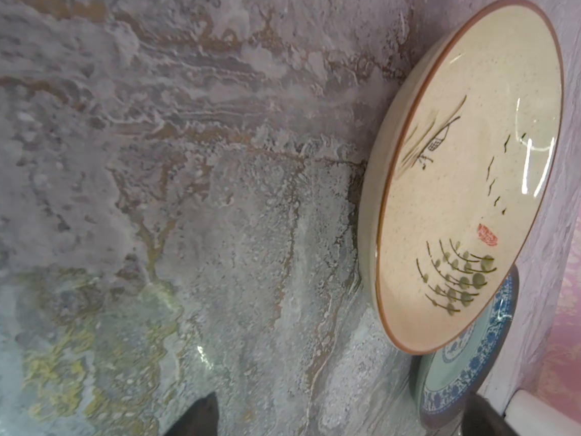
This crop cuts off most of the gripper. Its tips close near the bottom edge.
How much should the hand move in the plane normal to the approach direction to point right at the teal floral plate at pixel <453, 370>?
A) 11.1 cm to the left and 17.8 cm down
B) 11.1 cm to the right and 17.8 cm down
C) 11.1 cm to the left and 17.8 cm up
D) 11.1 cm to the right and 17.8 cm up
B
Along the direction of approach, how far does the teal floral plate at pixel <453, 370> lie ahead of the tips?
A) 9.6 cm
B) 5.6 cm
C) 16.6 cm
C
